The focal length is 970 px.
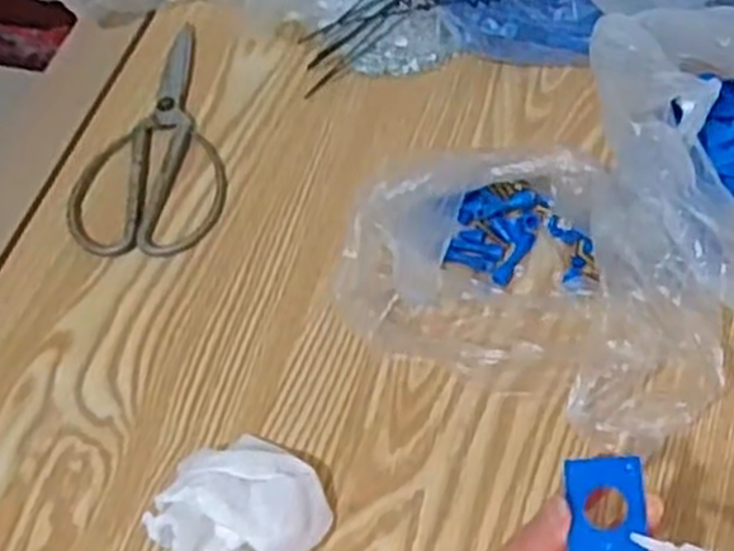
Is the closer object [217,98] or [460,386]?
[460,386]

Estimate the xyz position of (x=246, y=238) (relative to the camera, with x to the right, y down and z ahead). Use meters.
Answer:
(-0.071, -0.023, 0.619)

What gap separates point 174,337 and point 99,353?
0.04 meters

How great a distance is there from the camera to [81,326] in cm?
61.0

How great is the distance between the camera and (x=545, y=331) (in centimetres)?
54.6

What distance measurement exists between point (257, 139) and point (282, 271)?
0.348 ft

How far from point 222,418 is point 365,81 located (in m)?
0.25

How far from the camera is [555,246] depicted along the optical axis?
56.8 centimetres

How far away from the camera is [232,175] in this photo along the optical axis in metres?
0.65

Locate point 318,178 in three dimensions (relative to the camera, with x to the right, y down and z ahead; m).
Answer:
(-0.028, -0.061, 0.628)

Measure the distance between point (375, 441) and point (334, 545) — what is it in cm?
5.9

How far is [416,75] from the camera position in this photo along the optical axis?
2.175ft

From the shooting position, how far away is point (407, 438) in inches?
20.95

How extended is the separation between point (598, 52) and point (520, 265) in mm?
131

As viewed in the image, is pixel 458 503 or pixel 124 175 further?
pixel 124 175

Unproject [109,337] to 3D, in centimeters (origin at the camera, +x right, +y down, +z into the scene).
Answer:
(-14.7, 3.7, 60.3)

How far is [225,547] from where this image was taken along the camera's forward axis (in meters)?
0.49

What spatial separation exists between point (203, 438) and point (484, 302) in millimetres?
172

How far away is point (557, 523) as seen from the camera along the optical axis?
1.231 feet

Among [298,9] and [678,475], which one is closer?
[678,475]

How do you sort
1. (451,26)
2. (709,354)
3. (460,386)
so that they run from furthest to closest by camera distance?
(451,26) → (460,386) → (709,354)

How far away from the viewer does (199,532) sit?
1.582 feet

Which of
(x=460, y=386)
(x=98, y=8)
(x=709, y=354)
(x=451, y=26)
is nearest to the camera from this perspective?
(x=709, y=354)
